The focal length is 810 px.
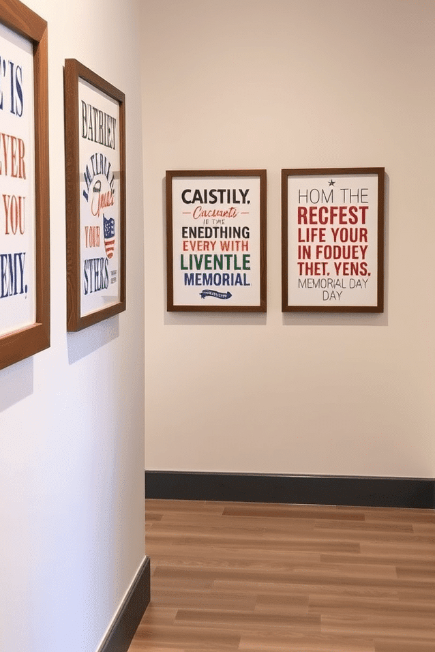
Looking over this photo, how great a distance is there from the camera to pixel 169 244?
12.8 feet

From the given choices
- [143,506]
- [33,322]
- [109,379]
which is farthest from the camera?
[143,506]

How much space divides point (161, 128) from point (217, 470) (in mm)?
1707

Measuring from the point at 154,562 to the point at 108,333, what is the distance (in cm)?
130

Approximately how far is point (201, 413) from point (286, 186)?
1189 mm

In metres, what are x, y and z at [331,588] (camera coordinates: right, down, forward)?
(0.43, 0.98, 3.11)

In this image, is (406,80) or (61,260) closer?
(61,260)

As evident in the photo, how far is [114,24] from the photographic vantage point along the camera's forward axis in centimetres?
244

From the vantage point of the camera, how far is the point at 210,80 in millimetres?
3798

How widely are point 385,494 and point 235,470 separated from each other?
74cm

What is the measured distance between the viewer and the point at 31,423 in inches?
71.5

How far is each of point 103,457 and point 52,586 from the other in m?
0.51

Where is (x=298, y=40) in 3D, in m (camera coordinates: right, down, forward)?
(0.39, -1.35, 3.72)

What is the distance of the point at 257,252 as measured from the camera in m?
3.87

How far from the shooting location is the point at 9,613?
5.64 ft

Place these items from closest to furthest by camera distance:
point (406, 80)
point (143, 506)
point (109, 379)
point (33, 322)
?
1. point (33, 322)
2. point (109, 379)
3. point (143, 506)
4. point (406, 80)

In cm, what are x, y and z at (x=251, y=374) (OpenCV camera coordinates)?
(17, 23, 397)

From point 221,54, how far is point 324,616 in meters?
2.49

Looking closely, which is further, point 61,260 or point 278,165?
point 278,165

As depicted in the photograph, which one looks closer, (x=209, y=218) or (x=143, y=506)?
(x=143, y=506)

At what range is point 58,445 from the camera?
2018mm

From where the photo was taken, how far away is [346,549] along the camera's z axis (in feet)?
11.4

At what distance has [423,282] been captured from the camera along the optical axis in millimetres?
3813
